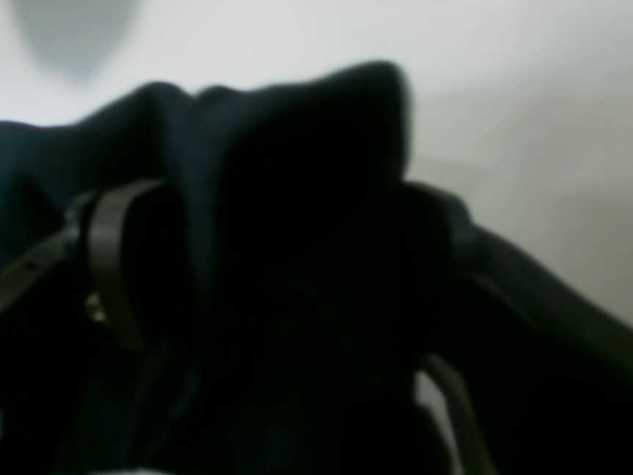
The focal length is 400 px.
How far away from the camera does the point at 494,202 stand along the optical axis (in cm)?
11.4

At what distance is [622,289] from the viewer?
109 millimetres

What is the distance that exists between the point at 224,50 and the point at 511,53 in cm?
8.4

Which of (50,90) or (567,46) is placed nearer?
(567,46)

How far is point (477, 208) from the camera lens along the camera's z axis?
0.380 feet

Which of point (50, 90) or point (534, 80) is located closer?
point (534, 80)

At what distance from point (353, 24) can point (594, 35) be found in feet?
0.194

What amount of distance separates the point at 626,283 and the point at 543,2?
0.239ft

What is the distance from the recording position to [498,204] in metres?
0.114

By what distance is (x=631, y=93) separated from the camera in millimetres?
102

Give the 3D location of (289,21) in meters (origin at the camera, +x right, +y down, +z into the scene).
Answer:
(-0.009, -0.066, 0.122)

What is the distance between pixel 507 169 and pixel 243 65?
0.277 feet

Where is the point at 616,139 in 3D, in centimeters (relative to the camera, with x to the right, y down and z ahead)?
(7.2, -2.4, 10.5)

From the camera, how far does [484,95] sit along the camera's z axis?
0.364 feet

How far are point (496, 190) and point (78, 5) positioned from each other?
0.520ft

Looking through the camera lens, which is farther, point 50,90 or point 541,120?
point 50,90

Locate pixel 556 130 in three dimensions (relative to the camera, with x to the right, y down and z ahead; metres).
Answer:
(0.060, -0.027, 0.108)

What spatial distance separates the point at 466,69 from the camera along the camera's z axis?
11.1 centimetres

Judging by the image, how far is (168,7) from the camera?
13.1 centimetres

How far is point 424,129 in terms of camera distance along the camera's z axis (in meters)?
0.116

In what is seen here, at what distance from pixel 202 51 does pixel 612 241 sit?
131mm
